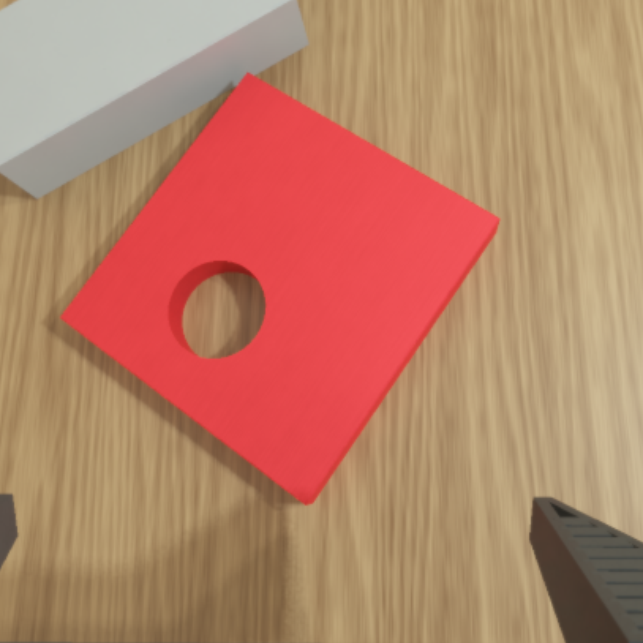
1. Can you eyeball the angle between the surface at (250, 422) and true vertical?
About 90°
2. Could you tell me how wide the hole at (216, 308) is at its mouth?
About 3 centimetres
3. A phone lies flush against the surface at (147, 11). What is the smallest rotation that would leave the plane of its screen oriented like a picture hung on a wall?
About 90°
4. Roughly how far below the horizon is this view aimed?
About 75°
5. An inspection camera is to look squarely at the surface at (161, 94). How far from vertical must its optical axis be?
About 90°
